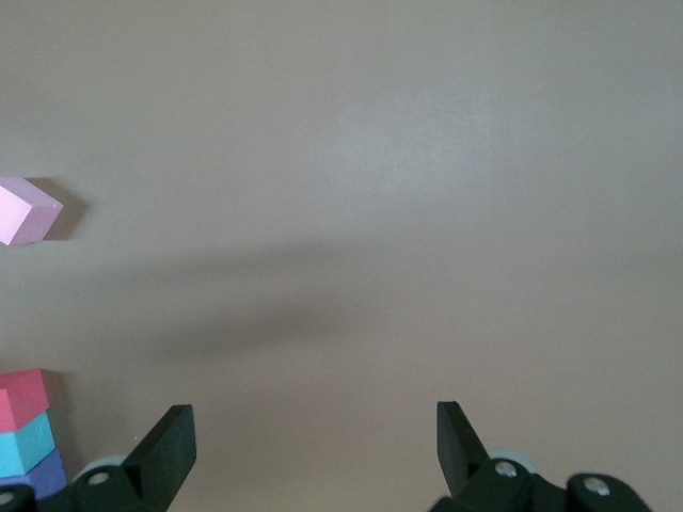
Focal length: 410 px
Q: Estimate the true distance between pixel (205,83) and pixel (136,212). No need to be exact. Use a full sentence.
A: The real-world distance between pixel (205,83) and pixel (136,212) is approximately 19 cm.
Q: At what distance from the camera does pixel (311,253) appear? No need to be exact. Use a full sentence.
A: The camera sees pixel (311,253) at a depth of 56 cm.
Q: How far is pixel (72,70) to pixel (656,226)? No need to be exact. Use a full sentence.
A: Pixel (72,70) and pixel (656,226) sit about 80 cm from each other.
Q: is the camera less than 90 cm away from pixel (205,83)
Reply YES or NO.
A: YES
Q: please estimate depth for pixel (265,80)
No need to be exact. Use a full sentence.
A: As far as I can tell, pixel (265,80) is 53 cm from the camera.
Q: What distance separates pixel (136,212) from the camera? No need to be exact. Use a full sentence.
A: Measured from the camera, pixel (136,212) is 55 cm away.
Q: Estimate depth: pixel (656,226). No need to be exact. Use a full sentence.
A: Relative to the camera, pixel (656,226) sits at a depth of 56 cm.
